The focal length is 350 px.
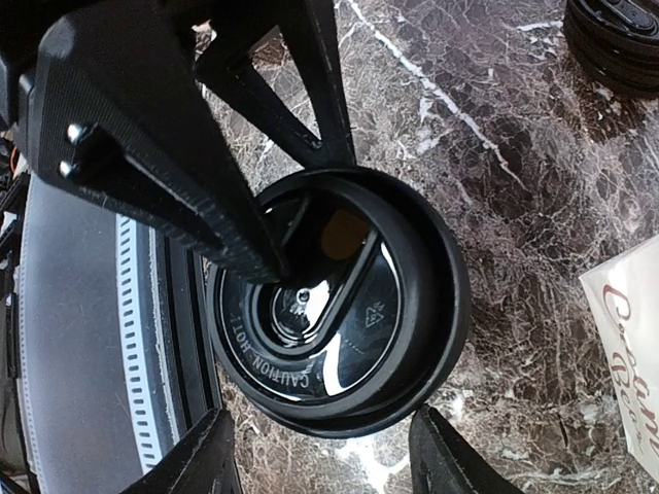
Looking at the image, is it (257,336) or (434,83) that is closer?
(257,336)

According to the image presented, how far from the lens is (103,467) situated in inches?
11.76

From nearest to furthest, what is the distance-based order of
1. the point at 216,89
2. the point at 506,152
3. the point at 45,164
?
the point at 45,164
the point at 216,89
the point at 506,152

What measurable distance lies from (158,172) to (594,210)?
0.217 metres

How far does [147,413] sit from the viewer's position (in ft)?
0.911

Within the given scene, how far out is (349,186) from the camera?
10.0 cm

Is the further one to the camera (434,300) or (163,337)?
(163,337)

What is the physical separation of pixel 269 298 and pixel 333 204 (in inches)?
1.36

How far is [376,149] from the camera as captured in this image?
0.232 metres

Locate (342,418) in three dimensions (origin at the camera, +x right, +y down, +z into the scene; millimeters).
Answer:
(6, 48, 92)

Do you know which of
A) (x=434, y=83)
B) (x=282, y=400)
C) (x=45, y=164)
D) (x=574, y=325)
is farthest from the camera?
(x=434, y=83)

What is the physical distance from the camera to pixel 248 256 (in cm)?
8.8

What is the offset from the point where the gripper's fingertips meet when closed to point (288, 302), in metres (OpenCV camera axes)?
(-0.010, -0.036, 0.011)

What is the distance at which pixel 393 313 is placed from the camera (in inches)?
3.43

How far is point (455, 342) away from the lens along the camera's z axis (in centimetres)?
8.6

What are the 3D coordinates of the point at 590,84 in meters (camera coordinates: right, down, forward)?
(0.182, -0.110, 0.172)

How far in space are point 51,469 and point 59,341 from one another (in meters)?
0.226

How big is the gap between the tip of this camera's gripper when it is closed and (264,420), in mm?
157

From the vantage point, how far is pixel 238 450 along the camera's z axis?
232mm

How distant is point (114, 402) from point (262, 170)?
11.08 inches

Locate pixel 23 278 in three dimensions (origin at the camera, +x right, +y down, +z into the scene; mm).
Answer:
(-535, 55, 479)

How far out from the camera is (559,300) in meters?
0.165

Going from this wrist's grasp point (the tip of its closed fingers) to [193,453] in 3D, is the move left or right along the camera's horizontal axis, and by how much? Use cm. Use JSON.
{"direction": "left", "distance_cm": 3.0}

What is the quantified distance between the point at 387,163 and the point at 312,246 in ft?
0.463

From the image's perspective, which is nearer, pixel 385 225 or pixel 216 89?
pixel 385 225

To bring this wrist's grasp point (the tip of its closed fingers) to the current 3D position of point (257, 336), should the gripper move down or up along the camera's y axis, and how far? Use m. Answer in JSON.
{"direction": "up", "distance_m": 0.025}

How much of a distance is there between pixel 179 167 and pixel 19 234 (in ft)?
2.389
